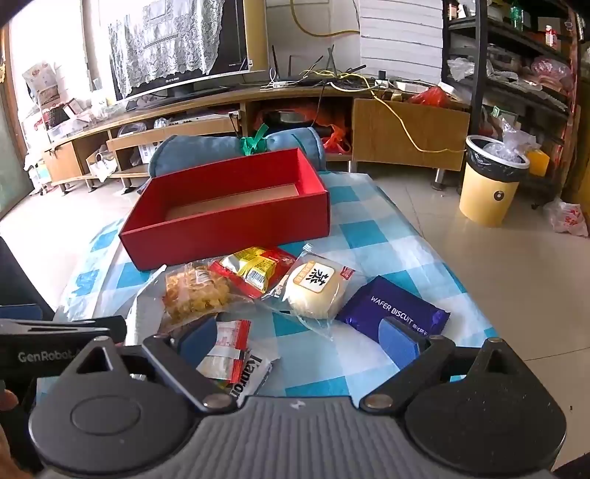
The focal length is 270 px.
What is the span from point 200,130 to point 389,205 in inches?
31.39

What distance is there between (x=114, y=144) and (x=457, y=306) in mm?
1357

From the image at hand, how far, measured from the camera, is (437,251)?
750 mm

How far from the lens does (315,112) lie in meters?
0.91

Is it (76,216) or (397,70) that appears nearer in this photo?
(397,70)

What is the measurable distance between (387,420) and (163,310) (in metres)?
0.23

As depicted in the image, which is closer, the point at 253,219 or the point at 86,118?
the point at 253,219

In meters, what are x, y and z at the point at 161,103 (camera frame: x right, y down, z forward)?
(-0.628, -0.704, 1.013)

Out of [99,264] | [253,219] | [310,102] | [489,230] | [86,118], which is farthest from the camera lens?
[86,118]

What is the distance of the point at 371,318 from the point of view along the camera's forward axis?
25.6 centimetres

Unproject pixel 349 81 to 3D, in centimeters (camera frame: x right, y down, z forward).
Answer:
(19.3, -65.3, 86.9)

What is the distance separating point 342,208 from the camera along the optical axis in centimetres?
42.0

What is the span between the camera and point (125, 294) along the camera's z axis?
0.31 metres

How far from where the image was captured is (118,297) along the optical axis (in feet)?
1.02

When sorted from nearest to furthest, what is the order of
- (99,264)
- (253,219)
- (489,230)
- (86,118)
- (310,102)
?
(253,219), (99,264), (489,230), (310,102), (86,118)

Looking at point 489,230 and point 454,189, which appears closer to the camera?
point 489,230

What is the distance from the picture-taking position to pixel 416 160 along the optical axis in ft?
2.86

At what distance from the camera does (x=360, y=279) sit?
0.30m

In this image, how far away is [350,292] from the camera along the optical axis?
280 mm

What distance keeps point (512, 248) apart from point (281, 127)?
95.5cm

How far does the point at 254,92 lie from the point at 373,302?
2.910 feet

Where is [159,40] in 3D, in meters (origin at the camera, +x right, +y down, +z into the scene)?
(-0.617, -0.960, 0.818)

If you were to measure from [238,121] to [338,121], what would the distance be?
0.38 meters
